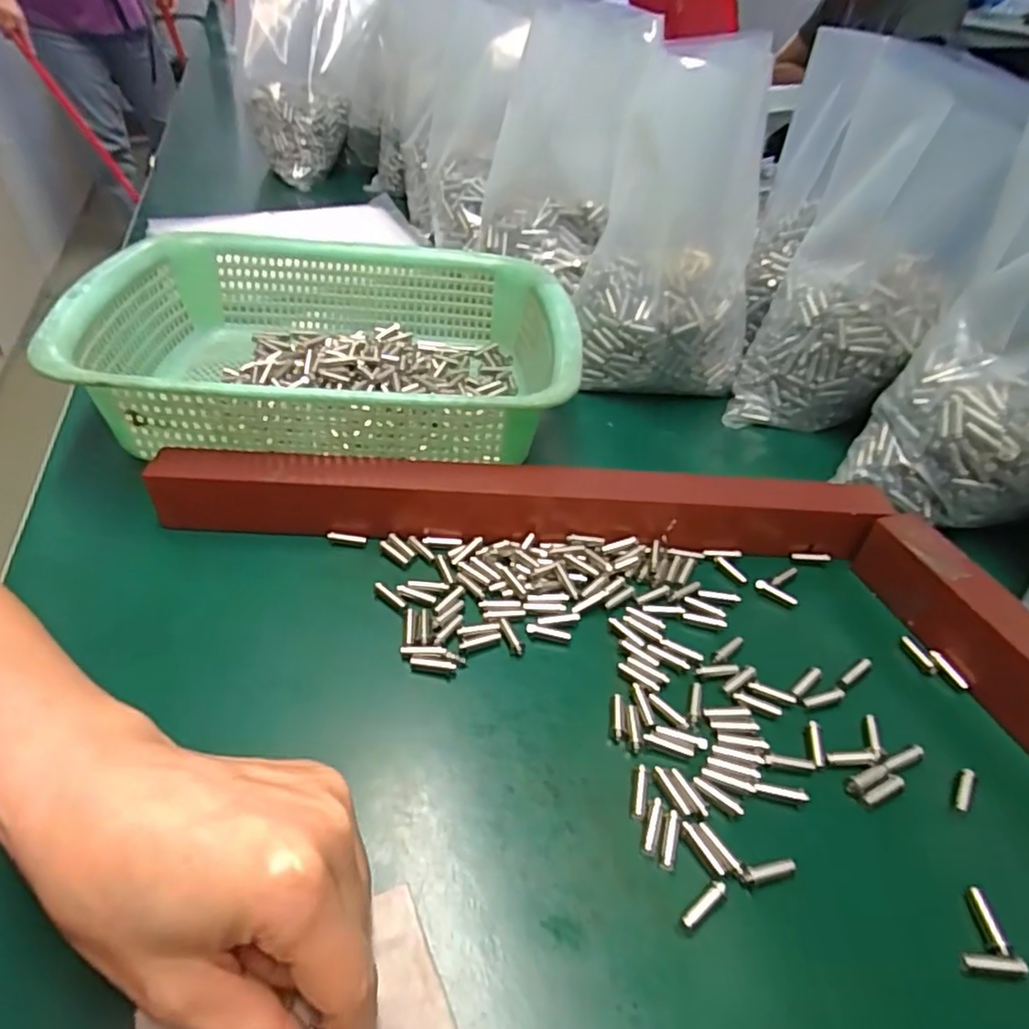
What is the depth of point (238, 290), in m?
0.394
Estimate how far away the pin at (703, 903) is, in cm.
23.0
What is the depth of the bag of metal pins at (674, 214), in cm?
45.0
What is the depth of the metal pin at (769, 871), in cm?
24.0
